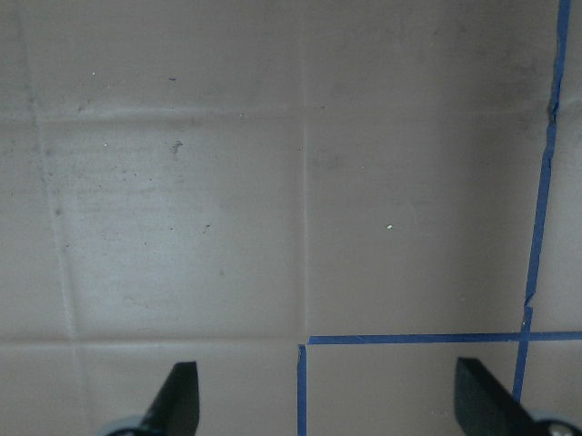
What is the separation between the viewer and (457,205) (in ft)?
1.36

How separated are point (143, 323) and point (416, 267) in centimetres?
29.2

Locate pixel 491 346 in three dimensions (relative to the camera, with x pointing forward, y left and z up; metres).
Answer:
(0.451, -0.210, -0.142)

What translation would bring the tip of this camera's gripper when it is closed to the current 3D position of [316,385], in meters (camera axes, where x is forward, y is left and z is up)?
(0.304, -0.011, -0.128)

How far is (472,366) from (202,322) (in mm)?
353

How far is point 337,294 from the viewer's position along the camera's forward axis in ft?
1.43

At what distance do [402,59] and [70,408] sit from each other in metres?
0.51

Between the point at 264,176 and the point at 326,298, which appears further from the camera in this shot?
the point at 326,298

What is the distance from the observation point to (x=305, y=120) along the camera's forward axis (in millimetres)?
394

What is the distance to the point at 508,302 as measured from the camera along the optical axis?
1.439ft

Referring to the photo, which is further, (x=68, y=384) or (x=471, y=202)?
(x=68, y=384)

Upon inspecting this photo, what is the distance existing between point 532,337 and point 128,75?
0.49m

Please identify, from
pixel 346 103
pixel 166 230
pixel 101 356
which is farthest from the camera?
pixel 101 356

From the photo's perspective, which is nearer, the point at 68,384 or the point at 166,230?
the point at 166,230

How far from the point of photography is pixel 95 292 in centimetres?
43.7

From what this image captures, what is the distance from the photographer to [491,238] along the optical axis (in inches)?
16.59

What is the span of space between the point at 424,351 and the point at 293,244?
0.608 ft

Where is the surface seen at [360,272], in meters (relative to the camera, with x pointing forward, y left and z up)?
(0.431, -0.066, -0.059)

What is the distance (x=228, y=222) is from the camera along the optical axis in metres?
0.42

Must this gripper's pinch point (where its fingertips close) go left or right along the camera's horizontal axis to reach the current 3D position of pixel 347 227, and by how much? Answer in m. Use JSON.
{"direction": "right", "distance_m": 0.040}

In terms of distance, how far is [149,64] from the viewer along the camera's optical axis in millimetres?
382

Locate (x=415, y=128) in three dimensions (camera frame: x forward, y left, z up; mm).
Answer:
(396, -112, 82)

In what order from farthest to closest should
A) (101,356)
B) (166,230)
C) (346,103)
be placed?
(101,356), (166,230), (346,103)

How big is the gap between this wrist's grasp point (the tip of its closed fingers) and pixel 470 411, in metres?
0.05

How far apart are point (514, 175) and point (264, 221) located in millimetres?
247

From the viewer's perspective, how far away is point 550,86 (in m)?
0.39

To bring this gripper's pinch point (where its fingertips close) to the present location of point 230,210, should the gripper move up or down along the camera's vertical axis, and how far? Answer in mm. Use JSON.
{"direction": "up", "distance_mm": 65}
